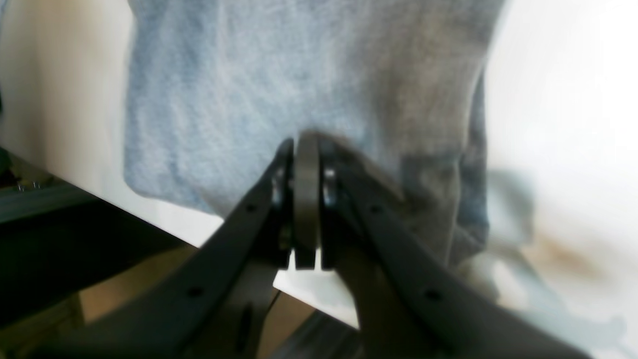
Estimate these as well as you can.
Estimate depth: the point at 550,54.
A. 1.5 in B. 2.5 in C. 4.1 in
C
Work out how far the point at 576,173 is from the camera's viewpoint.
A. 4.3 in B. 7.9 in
A
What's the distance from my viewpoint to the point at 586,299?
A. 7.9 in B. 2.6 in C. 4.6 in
C
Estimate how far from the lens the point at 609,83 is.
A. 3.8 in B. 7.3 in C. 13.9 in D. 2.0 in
A
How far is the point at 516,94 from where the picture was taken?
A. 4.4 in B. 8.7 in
A
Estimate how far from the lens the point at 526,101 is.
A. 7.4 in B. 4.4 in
B
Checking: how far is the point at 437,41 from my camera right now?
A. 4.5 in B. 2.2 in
A
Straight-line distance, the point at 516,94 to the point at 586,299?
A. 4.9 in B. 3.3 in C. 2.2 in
B
